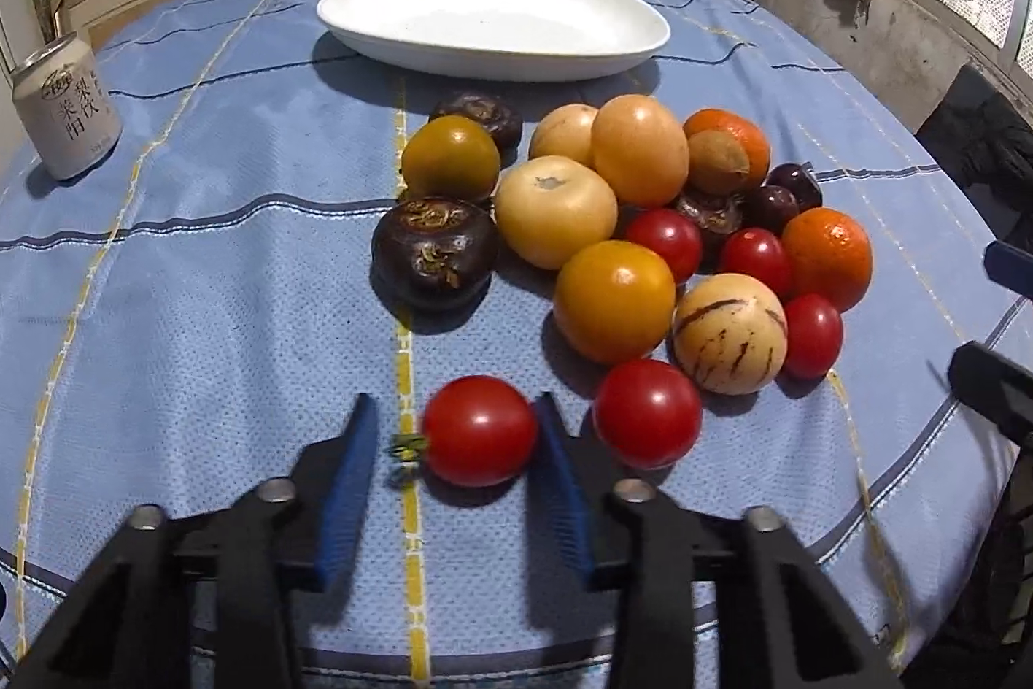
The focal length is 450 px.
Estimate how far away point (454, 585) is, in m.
0.097
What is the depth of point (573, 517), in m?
0.075
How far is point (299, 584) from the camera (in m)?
0.061
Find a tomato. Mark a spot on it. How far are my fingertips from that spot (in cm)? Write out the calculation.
Where the fingertips would meet: pixel (452, 412), depth ≈ 13.1 cm
Tomato: pixel (480, 430), depth ≈ 10.2 cm
Forward = object depth − fingertip depth = 10.2 − 13.1 = -2.9 cm
Right of the fingertips ≈ 0.7 cm
Down from the fingertips ≈ -0.3 cm
Distance = √(forward² + right² + down²) = √((-2.9)² + 0.7² + (-0.3)²) = 3.0 cm
